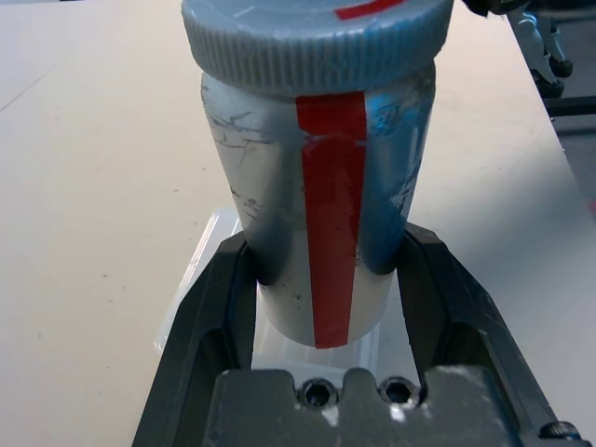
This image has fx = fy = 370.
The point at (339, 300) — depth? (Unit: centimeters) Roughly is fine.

Close to 11cm.

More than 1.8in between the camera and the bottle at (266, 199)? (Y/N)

Y

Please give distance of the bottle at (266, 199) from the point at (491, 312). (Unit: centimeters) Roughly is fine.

About 5cm.

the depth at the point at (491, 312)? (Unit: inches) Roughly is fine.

It's roughly 3in from the lens.

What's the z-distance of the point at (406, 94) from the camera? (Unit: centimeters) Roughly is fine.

It's roughly 7cm from the lens.

